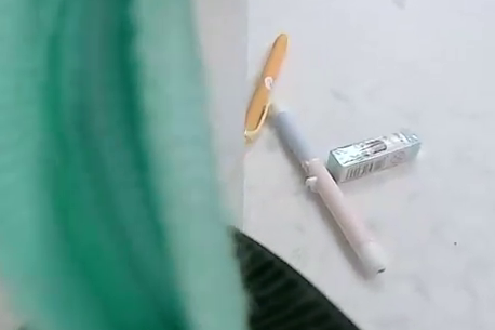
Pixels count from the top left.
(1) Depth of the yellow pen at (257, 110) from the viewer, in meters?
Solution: 0.351
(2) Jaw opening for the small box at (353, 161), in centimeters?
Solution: 2.0
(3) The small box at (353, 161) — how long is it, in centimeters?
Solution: 6.0
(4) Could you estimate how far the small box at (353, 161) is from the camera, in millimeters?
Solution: 306
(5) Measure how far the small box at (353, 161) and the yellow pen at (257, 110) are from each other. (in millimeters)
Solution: 80
